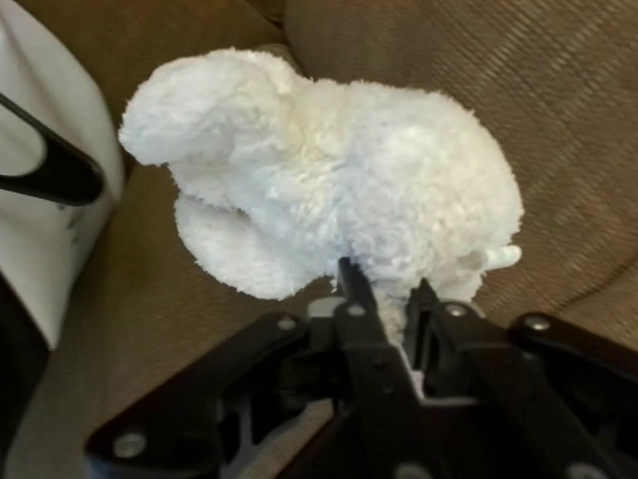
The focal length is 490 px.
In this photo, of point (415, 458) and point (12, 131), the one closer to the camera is point (415, 458).
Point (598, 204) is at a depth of 0.286 m.
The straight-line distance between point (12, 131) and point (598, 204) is 0.408 m.
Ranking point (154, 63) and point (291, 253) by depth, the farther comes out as point (154, 63).
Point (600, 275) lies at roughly 0.301 m from the camera.
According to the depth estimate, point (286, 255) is 0.178 m from the camera.
